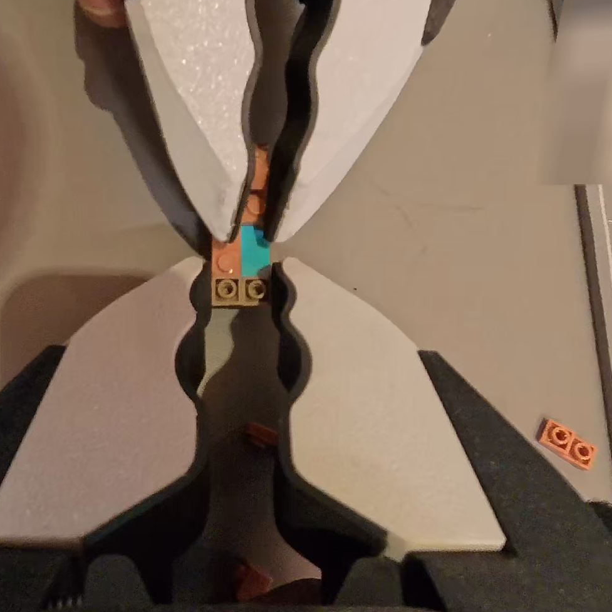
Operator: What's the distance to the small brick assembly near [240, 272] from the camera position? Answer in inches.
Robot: 5.3 inches
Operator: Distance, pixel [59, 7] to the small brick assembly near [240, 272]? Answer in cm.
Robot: 11.1 centimeters
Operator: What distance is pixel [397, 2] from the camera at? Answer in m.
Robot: 0.111 meters
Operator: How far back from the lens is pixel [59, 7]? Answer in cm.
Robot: 15.6 centimeters
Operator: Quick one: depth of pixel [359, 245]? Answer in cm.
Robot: 16.6 centimeters
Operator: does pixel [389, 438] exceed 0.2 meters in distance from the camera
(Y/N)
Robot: N
